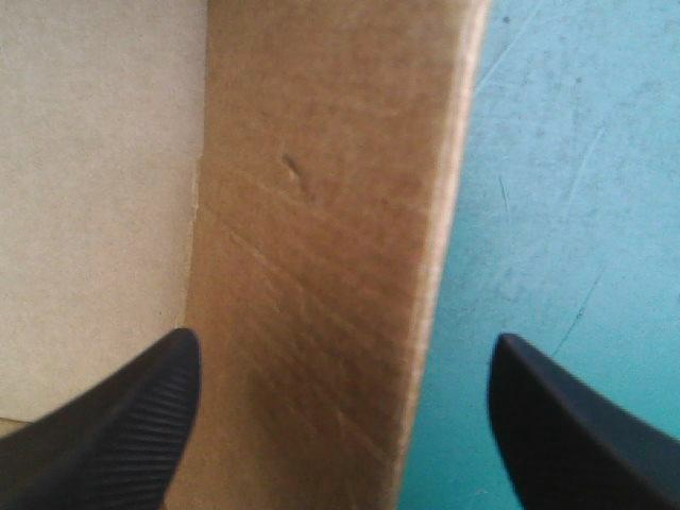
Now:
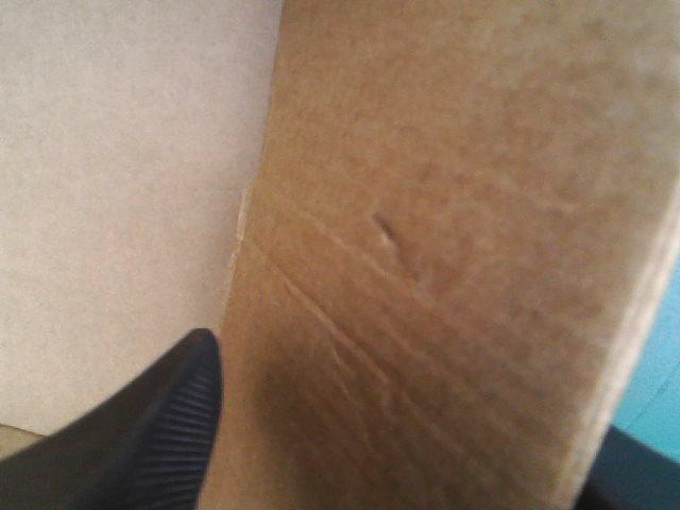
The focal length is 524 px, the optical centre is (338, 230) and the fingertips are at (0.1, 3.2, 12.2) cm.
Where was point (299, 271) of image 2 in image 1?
[238, 221]
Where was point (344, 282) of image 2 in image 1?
[269, 219]
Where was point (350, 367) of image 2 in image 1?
[278, 289]
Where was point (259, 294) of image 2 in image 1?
[212, 251]
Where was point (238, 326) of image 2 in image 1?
[200, 283]
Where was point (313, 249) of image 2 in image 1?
[247, 198]
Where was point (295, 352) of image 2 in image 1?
[241, 290]
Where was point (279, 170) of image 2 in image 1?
[217, 138]
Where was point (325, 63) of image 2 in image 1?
[239, 36]
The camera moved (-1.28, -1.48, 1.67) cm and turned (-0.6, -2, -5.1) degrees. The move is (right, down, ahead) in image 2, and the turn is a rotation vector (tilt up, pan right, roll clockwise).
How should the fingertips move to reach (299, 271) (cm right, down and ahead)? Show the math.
In image 1: (238, 221)
Lens distortion: small
Corrected for the turn = (238, 221) rotated by (0.6, 2, 5.1) degrees = (258, 208)
Disparity in y = 208 - 271 = -63 px
Pixels from centre = 208 - 230 = -22 px
Depth = (focal length * move down - pixels from centre * move ahead) / disparity = (524 * (-1.48) - (-22) * 1.67) / (-63) = (-775.52 - (-36.74)) / (-63) = -738.78 / (-63) = 11.7 cm
Right of the camera = (x - centre x) * depth / focal length = (299 - 338) * 11.7 / 524 = -0.9 cm
Down from the camera = (y - centre y) * depth / focal length = (271 - 230) * 11.7 / 524 = 0.9 cm
From the fingertips = (right, down, depth) - fingertips = (-0.9, 0.9, 11.7) - (0.1, 3.2, 12.2) = (-1.0, -2.3, -0.5) cm
Would the fingertips close on that exact spot? no
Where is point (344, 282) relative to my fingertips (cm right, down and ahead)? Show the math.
In image 1: (269, 219)
Lens distortion: small
Corrected for the turn = (269, 219) rotated by (0.6, 2, 5.1) degrees = (289, 208)
Disparity in y = 208 - 282 = -74 px
Pixels from centre = 208 - 230 = -22 px
Depth = (focal length * move down - pixels from centre * move ahead) / disparity = (524 * (-1.48) - (-22) * 1.67) / (-74) = (-775.52 - (-36.74)) / (-74) = -738.78 / (-74) = 10.0 cm
Right of the camera = (x - centre x) * depth / focal length = (344 - 338) * 10.0 / 524 = 0.1 cm
Down from the camera = (y - centre y) * depth / focal length = (282 - 230) * 10.0 / 524 = 1.0 cm
From the fingertips = (right, down, depth) - fingertips = (0.1, 1.0, 10.0) - (0.1, 3.2, 12.2) = (0.0, -2.2, -2.2) cm
Would the fingertips close on that exact spot? no
